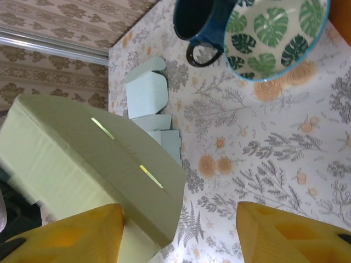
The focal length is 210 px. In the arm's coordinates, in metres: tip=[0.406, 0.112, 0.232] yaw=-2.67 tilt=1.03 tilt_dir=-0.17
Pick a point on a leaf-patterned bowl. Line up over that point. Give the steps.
Leaf-patterned bowl: at (274, 33)
Going straight down, the gripper lands at: (343, 174)
Error right in the image ≈ -0.054 m
Error up in the image ≈ 0.179 m
Image right, in the arm's axes = (cos(yaw), sin(yaw)) = (cos(-2.67), sin(-2.67)) = (-0.891, -0.454)
Image up, in the arm's axes = (-sin(yaw), cos(yaw)) = (0.454, -0.891)
Move = error right × image right + error up × image up = -0.054 × (-0.891, -0.454) + 0.179 × (0.454, -0.891) = (0.129, -0.135) m
New position = tip + move = (0.406, 0.112) + (0.129, -0.135) = (0.535, -0.023) m
Length of the move = √(0.129² + (-0.135)²) = 0.187 m
Lined up before the move (within 0.02 m)? 0.187 ≥ 0.02, so no
